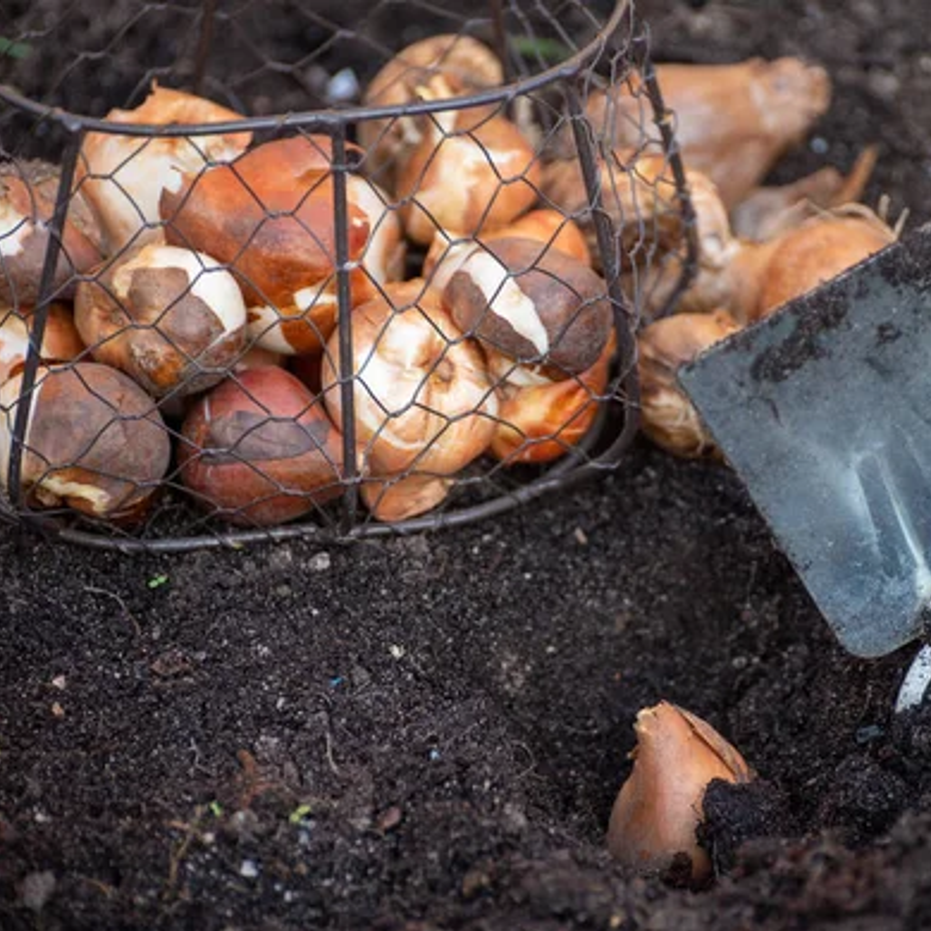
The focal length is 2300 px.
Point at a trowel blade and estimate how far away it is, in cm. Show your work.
Position in the image: (872, 440)
Endpoints: (839, 278), (910, 636)
Size in the image = sqrt((910 - 839)^2 + (636 - 278)^2) = 365 px
True size ≈ 10.1 cm
Distance = focal length * true size / size in the image = 2300 * 10.1 / 365 = 63.6 cm
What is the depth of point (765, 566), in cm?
70.1
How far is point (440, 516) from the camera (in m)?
0.680
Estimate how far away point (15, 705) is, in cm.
63.5
